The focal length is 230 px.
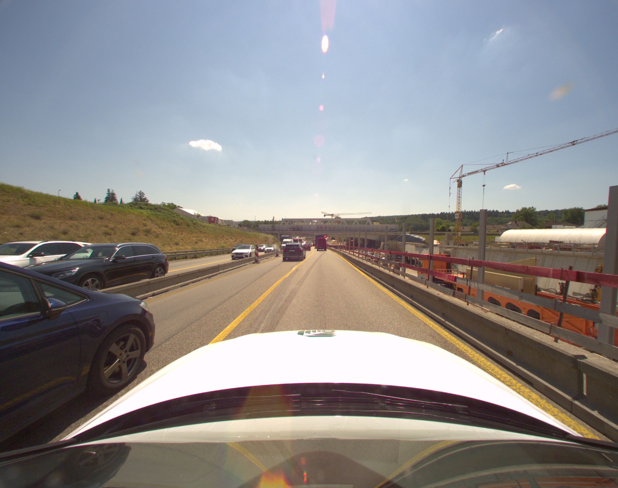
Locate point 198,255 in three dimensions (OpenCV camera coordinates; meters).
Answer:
(-13.41, 1.43, 27.04)

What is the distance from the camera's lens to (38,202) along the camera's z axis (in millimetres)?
20078

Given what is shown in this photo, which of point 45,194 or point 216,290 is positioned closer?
point 216,290

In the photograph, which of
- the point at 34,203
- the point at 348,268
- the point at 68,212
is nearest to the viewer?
the point at 348,268

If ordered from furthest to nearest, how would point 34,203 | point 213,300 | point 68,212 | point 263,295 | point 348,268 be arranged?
point 68,212, point 34,203, point 348,268, point 263,295, point 213,300

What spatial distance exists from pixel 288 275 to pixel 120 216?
2891cm

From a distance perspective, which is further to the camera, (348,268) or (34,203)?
(34,203)

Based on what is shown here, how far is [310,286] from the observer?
26.8 feet

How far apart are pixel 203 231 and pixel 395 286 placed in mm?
44574

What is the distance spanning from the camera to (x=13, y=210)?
1742 cm

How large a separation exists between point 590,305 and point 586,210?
87.5 m

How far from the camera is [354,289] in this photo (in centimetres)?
766

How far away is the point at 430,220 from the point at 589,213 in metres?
87.3

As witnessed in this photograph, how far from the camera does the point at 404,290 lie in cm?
640

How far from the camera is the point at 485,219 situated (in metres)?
11.8

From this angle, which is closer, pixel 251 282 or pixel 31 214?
pixel 251 282

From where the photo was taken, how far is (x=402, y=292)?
643 cm

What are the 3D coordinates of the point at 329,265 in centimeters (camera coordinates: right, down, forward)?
(112, 155, 1580)

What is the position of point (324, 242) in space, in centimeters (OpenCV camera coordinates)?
(217, -6, 4679)

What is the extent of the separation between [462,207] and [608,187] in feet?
246

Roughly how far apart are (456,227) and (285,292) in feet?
261

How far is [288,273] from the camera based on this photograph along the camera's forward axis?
11.7 meters

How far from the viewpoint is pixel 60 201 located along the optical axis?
2265 centimetres
